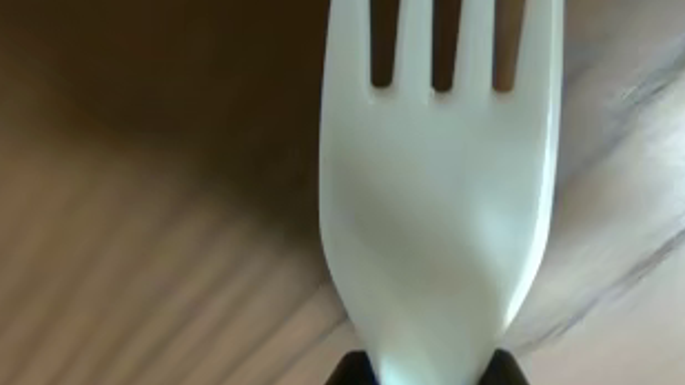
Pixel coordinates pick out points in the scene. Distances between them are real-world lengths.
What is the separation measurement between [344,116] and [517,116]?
0.065 ft

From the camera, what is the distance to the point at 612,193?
3.52 inches

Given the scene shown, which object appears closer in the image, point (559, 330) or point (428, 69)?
point (428, 69)

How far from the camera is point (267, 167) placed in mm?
97

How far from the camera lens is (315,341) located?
113 millimetres

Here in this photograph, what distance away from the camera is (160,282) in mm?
112

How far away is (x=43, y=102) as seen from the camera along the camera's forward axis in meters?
0.098

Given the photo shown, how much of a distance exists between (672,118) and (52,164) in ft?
0.269

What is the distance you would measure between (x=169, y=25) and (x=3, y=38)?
22mm

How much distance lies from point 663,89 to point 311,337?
0.063 m

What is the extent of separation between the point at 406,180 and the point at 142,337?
0.188 ft

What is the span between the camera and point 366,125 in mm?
82

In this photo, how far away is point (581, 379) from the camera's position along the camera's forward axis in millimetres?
108

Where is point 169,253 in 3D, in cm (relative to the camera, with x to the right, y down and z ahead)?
(-2.5, 0.9, 10.8)

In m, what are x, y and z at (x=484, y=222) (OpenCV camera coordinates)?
(0.017, 0.004, 0.086)

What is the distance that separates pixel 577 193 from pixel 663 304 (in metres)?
0.023

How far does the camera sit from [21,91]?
97 mm

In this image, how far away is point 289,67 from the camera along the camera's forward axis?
0.088 m

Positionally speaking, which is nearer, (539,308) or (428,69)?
(428,69)

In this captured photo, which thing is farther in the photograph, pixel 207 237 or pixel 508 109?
pixel 207 237

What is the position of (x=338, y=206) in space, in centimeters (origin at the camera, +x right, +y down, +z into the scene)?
(0.0, 0.2, 8.7)
